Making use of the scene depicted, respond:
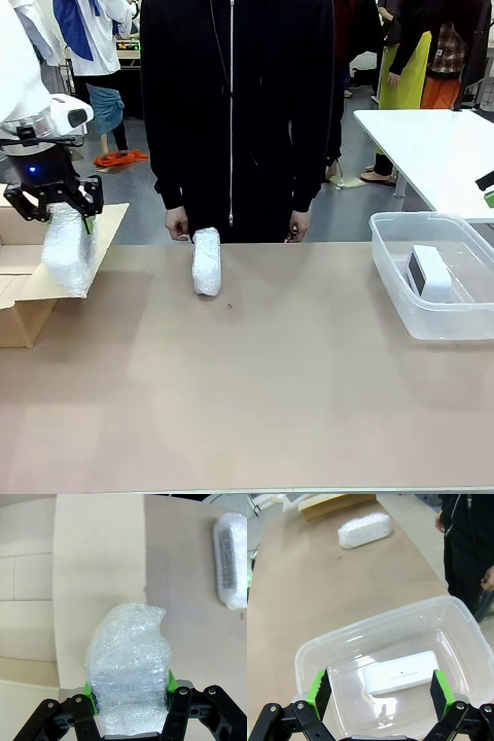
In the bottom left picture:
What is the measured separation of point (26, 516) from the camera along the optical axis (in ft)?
1.019

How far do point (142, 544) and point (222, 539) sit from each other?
0.598 ft

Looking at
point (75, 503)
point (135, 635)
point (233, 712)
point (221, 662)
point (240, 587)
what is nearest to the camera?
point (233, 712)

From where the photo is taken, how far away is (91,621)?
0.235 metres

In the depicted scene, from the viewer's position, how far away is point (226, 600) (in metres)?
0.309

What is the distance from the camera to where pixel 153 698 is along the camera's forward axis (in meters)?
0.113

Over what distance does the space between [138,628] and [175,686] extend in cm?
4.5

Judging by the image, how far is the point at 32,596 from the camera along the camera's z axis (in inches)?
13.08

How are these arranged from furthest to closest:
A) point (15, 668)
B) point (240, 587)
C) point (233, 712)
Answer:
point (15, 668) → point (240, 587) → point (233, 712)

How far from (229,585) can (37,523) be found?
15.07 inches

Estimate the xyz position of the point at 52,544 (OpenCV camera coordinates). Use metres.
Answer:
(-0.136, -0.140, 0.320)

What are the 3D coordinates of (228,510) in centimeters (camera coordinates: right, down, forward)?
(23.3, -23.8, 31.9)

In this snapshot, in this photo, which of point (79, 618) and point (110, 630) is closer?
point (110, 630)

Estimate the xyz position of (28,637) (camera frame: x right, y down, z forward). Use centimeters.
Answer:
(-19.2, 4.0, 34.3)

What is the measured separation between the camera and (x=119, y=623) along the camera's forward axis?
0.392 ft

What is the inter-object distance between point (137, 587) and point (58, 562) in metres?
0.109

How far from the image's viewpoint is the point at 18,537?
1.038 ft

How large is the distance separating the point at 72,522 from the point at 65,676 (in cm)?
21.1

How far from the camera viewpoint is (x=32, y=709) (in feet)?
0.811

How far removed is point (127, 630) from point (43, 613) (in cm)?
27.2

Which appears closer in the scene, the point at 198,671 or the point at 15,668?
the point at 15,668

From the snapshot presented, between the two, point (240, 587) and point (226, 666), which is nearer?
point (240, 587)

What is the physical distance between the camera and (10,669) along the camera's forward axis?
298mm
